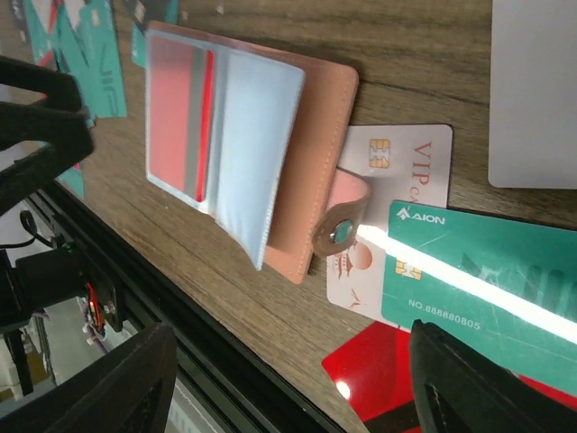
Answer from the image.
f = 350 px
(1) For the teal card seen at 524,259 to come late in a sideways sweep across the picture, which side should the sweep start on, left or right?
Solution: left
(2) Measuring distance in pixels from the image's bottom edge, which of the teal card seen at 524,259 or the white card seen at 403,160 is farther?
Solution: the white card
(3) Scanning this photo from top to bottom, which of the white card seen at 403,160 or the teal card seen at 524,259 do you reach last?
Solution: the teal card
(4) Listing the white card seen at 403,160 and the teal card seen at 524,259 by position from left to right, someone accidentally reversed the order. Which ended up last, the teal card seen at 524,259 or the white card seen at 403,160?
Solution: the white card
